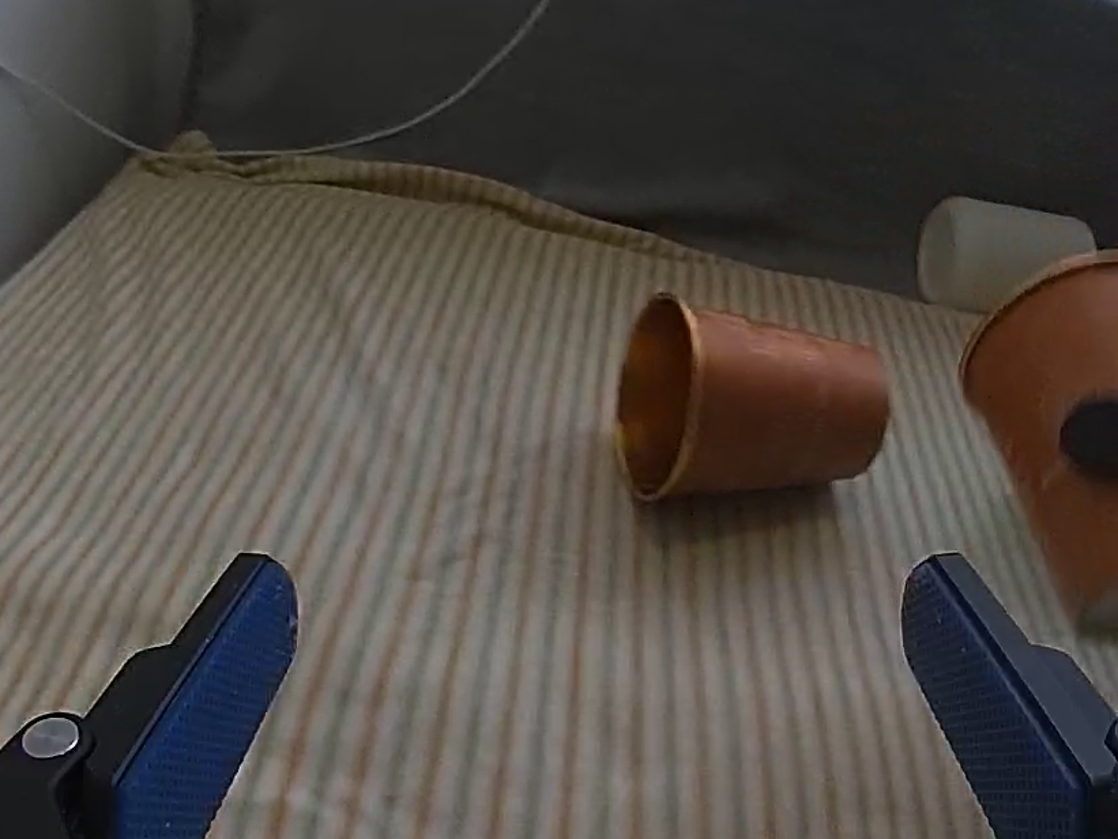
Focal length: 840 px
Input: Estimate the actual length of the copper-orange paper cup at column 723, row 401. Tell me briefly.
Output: Best guess, 10.4 cm.
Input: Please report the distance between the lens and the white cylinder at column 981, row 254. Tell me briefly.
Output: 44.9 cm from the camera.
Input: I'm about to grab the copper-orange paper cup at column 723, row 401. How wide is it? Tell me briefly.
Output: I'd say 5.8 cm.
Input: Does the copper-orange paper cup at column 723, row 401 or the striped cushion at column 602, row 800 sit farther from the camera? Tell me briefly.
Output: I think the copper-orange paper cup.
